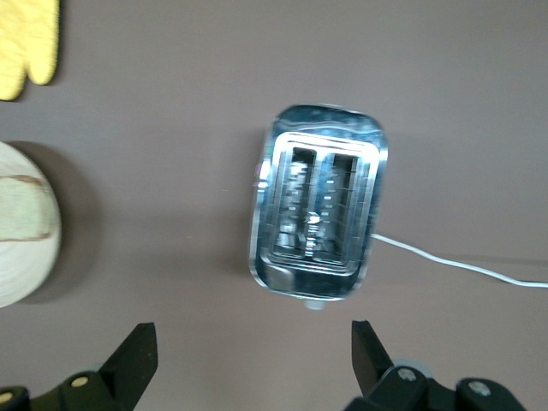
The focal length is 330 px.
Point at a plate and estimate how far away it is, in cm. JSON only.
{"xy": [27, 261], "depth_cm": 59.4}
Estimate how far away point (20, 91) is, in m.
0.58
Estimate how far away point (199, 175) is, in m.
0.60
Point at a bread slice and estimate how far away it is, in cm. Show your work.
Pixel: (27, 205)
Opposite edges: (28, 175), (28, 240)
Span in pixels = 240 - 175 = 65 px
Real span ≈ 11.5 cm
Distance = focal length × real span / span in pixels = 330 × 11.5 / 65 = 58.4 cm
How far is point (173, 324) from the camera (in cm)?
62.5
